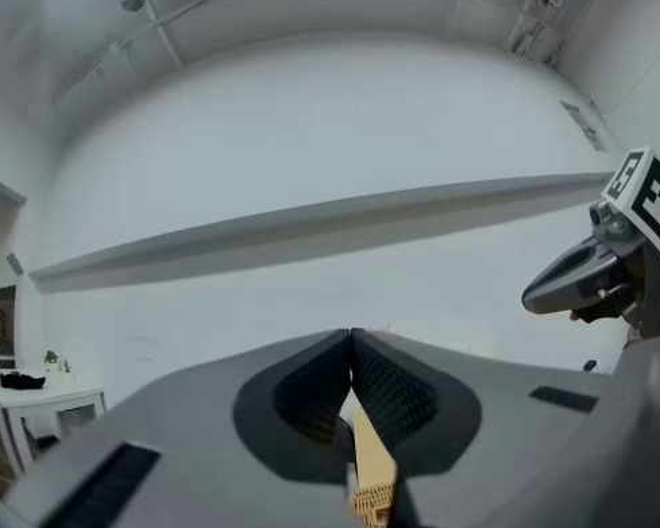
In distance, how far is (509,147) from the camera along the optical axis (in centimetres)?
66.8

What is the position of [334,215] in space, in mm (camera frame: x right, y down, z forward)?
(15, -193, 793)

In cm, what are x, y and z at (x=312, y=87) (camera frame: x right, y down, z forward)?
(-10.6, -89.6, 80.8)

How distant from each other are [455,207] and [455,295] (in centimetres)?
39.7

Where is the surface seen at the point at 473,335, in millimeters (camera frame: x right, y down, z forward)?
(562, 306, 703)

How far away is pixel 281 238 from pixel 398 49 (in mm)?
1470

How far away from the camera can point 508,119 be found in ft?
2.30

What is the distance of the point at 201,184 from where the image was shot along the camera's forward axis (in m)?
0.73

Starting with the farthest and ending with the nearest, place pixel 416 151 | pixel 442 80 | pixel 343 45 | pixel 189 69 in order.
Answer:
pixel 189 69 → pixel 343 45 → pixel 442 80 → pixel 416 151

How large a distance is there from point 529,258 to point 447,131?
28.73 inches

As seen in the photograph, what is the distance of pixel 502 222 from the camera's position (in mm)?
775

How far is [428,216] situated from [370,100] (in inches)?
24.43

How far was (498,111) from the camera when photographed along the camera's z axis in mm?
715

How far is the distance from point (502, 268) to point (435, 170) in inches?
21.13

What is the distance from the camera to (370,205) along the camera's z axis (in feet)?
2.48

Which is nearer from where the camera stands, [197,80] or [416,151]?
[416,151]

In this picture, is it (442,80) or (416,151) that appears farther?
(442,80)

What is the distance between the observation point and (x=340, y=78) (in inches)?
31.91

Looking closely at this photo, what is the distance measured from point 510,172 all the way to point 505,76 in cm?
107.2

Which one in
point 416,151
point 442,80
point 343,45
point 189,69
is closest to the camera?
point 416,151

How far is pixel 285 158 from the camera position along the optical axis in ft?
2.37

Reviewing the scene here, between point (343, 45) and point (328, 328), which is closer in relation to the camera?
point (328, 328)

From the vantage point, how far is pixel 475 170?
65.8 centimetres
